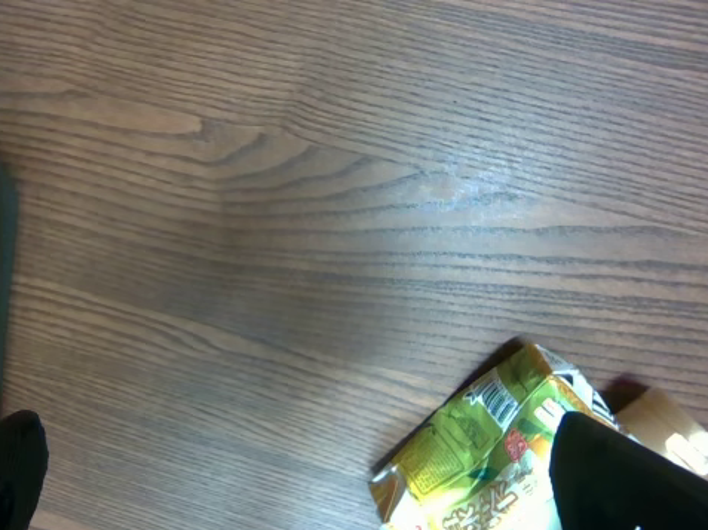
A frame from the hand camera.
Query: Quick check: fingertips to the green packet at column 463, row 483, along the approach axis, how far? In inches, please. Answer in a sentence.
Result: The gripper's remaining advance to be level with the green packet at column 463, row 483 is 4.3 in.
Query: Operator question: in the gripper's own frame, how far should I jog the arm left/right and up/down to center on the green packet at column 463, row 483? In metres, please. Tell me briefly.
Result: Move 0.093 m right and 0.143 m down.
